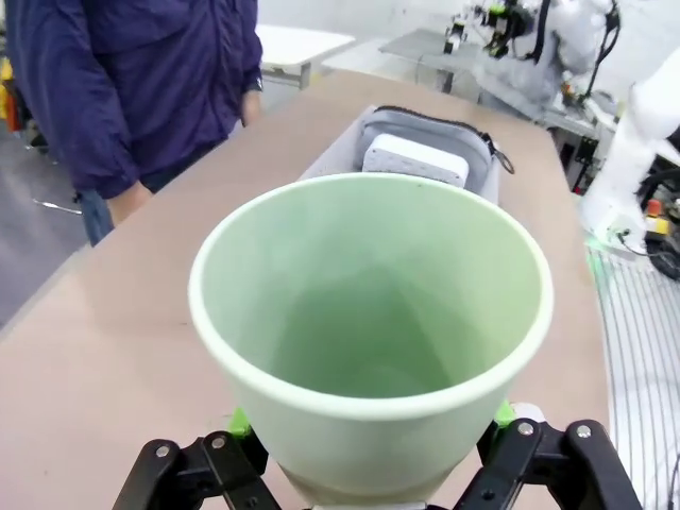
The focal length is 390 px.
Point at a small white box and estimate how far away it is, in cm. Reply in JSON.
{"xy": [393, 154], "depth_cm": 47.4}
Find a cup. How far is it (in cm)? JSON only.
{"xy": [372, 308], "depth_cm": 13.9}
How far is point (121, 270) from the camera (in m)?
0.371
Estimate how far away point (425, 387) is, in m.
0.148
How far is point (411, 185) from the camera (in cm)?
11.4
